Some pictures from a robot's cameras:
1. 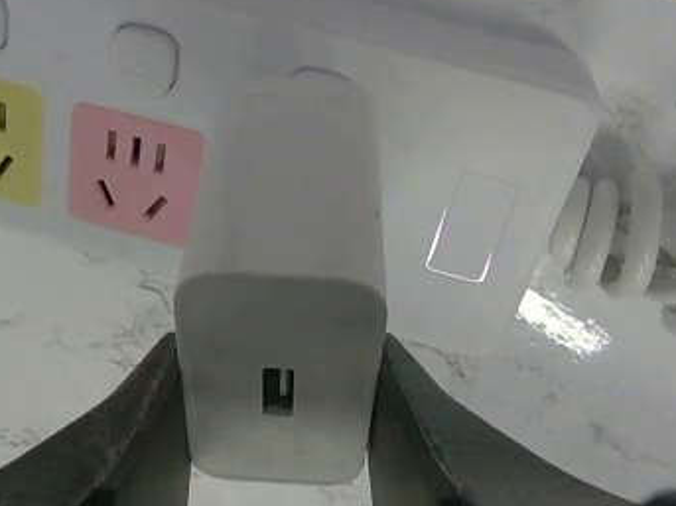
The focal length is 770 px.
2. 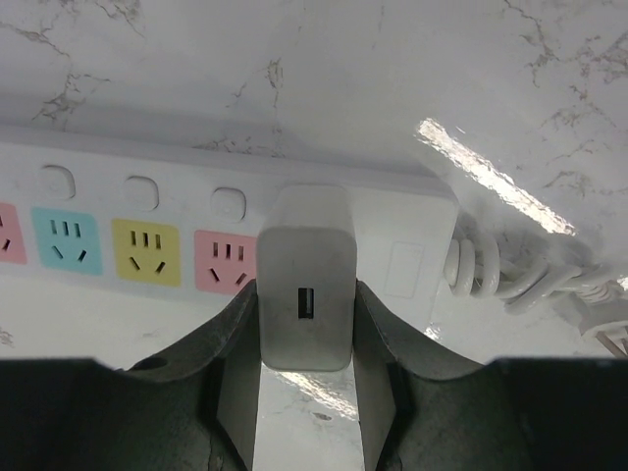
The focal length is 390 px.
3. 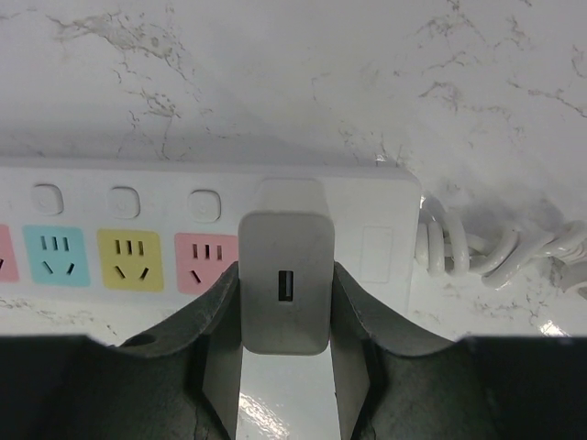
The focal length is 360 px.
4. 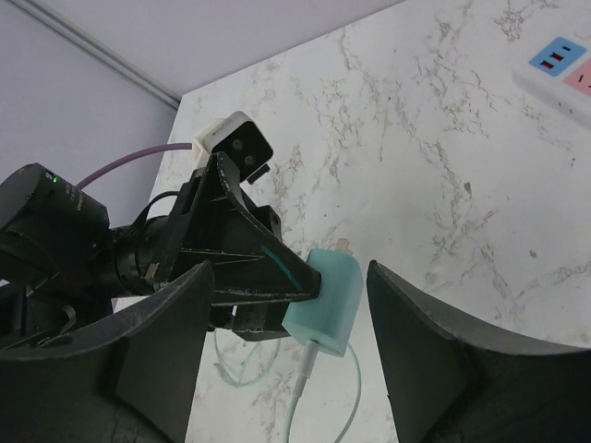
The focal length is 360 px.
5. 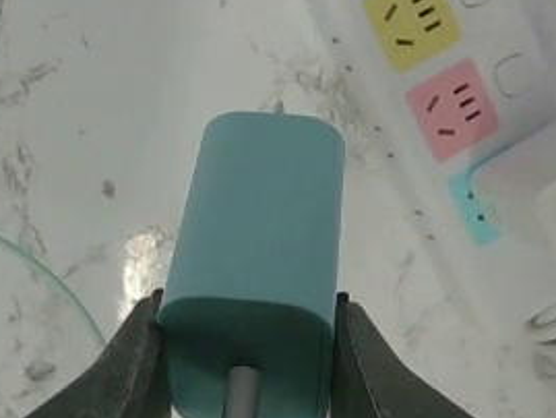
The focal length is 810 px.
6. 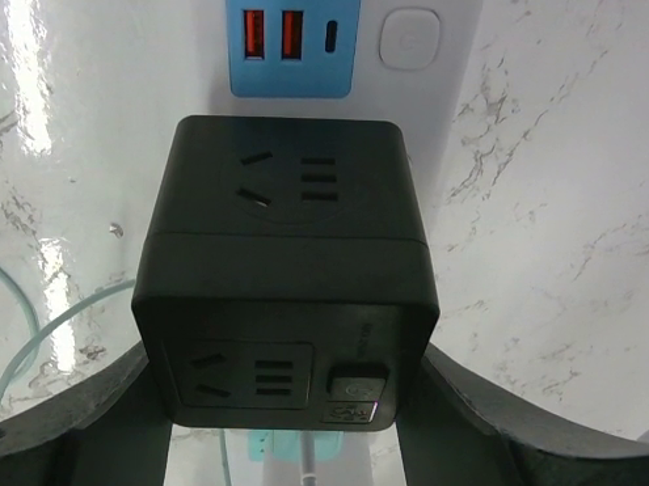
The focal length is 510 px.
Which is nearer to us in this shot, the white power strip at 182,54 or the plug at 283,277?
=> the plug
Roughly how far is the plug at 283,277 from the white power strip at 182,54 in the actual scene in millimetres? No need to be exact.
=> approx. 103 mm
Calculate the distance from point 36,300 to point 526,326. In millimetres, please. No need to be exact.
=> approx. 241 mm
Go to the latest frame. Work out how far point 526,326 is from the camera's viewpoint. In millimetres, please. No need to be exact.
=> approx. 269 mm
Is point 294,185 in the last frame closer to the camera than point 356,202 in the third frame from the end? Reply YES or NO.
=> YES
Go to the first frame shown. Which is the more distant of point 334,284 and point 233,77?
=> point 233,77
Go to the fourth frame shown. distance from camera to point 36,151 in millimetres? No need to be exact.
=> approx. 723 mm
